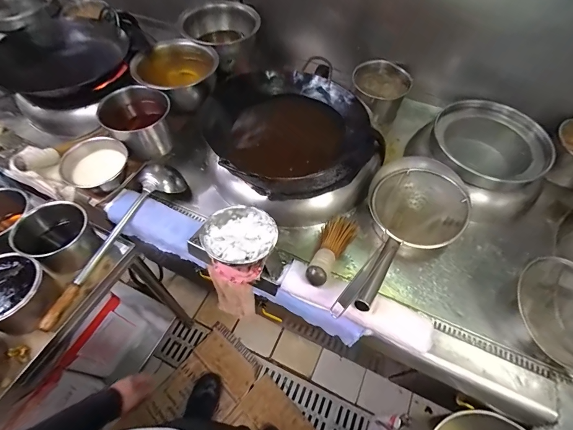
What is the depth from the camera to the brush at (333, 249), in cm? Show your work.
Edge pixels: (349, 217), (307, 280)
Physical size parallel to the image plane ≈ 18.9 cm
Size in pixels = √((349 - 307)² + (280 - 217)²) = 76 px
Focal length ≈ 300 px
Distance from the camera = focal length × physical size / size in pixels = 300 × 18.9 / 76 = 74.6 cm
